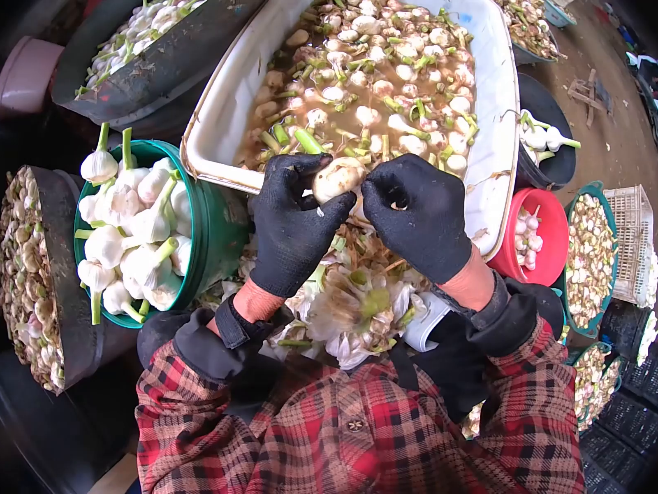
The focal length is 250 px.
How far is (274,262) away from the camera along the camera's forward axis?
20.5cm

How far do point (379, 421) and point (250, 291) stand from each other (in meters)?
0.177

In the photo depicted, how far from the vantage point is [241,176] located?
315 millimetres

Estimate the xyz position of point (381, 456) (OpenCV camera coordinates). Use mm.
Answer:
(49, 188, 167)

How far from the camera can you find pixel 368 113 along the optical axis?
44.1 cm

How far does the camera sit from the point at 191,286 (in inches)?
12.52

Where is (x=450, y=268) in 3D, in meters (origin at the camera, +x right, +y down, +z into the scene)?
(0.105, 0.018, 0.200)

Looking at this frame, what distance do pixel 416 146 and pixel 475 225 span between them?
0.187 metres

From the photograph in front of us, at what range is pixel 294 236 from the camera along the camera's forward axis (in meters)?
0.203

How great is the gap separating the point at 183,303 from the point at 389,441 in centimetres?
31.6

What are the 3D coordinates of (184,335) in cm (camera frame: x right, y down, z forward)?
(-13.4, 8.1, 19.6)

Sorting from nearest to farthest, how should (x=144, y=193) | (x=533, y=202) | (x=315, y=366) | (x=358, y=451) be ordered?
(x=358, y=451), (x=144, y=193), (x=315, y=366), (x=533, y=202)

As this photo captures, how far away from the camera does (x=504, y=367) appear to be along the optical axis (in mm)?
205

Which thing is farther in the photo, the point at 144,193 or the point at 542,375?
the point at 144,193

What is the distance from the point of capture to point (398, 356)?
1.356ft

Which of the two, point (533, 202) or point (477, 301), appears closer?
point (477, 301)

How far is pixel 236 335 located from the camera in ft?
0.668

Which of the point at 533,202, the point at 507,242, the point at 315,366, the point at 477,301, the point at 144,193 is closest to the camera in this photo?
the point at 477,301

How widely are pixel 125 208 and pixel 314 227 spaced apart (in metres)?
0.266

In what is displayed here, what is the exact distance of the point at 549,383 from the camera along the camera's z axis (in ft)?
0.473

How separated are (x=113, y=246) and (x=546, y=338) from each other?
56.0 centimetres

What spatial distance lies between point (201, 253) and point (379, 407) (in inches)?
11.58

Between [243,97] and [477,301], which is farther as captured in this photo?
[243,97]
